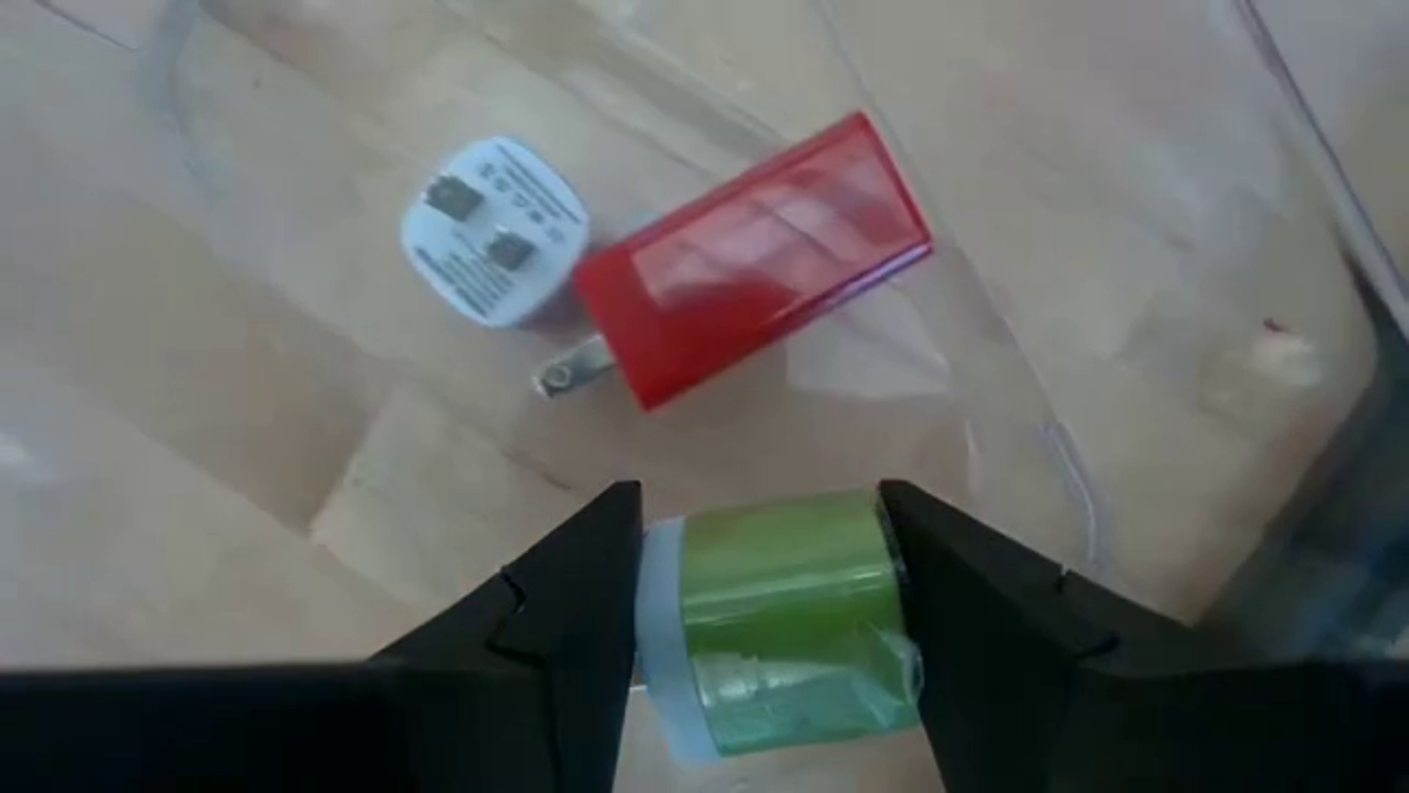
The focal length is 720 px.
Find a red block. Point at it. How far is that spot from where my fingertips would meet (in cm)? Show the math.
Where the fingertips would meet: at (771, 514), depth ≈ 10.9 cm
Red block: at (749, 263), depth ≈ 11.7 cm
Forward = object depth − fingertip depth = 11.7 − 10.9 = 0.8 cm
Right of the fingertips ≈ -0.3 cm
Down from the fingertips ≈ -4.0 cm
Total distance = √(forward² + right² + down²) = √(0.8² + (-0.3)² + (-4.0)²) = 4.1 cm
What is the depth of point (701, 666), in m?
0.089
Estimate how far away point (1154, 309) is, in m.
0.165
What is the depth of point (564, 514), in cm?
17.0
